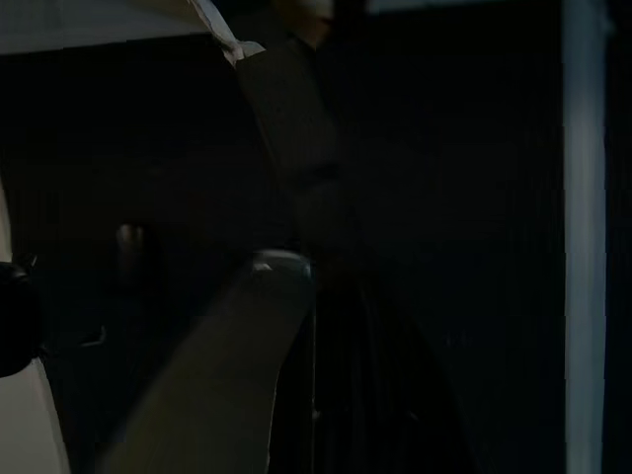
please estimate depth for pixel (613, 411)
55.2 centimetres
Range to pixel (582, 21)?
52.3 centimetres
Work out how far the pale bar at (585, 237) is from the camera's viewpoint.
53.2 centimetres
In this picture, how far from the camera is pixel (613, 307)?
53.3 centimetres
